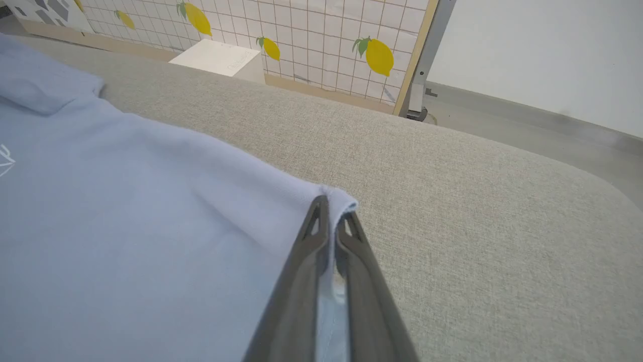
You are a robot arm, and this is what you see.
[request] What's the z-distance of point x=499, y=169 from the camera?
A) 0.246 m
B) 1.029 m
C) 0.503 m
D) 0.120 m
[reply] A
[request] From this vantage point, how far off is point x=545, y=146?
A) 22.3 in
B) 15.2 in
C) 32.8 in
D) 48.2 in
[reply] C
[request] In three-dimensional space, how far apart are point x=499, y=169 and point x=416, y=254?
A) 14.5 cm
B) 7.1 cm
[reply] A
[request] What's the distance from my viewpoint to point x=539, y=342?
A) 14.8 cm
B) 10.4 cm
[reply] A
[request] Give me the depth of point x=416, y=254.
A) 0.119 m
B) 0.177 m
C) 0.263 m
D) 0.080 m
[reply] B
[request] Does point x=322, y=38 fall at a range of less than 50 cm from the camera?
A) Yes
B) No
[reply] B
